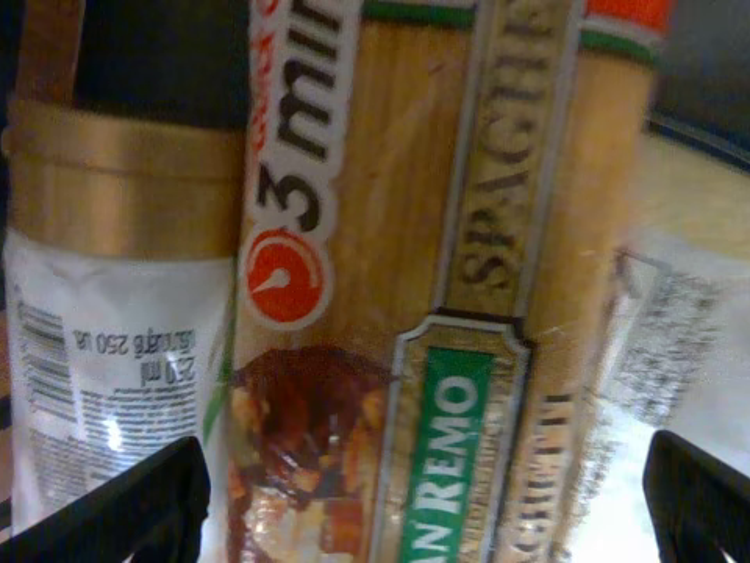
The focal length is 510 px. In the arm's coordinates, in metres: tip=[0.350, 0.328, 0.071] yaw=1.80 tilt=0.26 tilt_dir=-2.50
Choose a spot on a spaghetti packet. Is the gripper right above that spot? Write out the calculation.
Spaghetti packet: at (460, 282)
Where the gripper would land: (427, 453)
Offset right in the image ≈ 0.006 m
Offset up in the image ≈ 0.034 m
Image right, in the arm's axes = (cos(yaw), sin(yaw)) = (cos(1.80), sin(1.80)) = (-0.227, 0.974)
Image up, in the arm's axes = (-sin(yaw), cos(yaw)) = (-0.974, -0.227)
Move = offset right * image right + offset up * image up = 0.006 * (-0.227, 0.974) + 0.034 * (-0.974, -0.227) = (-0.034, -0.002) m
Target = tip + move = (0.350, 0.328) + (-0.034, -0.002) = (0.316, 0.326) m
Distance to move = sqrt((-0.034)^2 + (-0.002)^2) = 0.034 m
Lined up (within 0.02 m)? 0.034 >= 0.02, so no
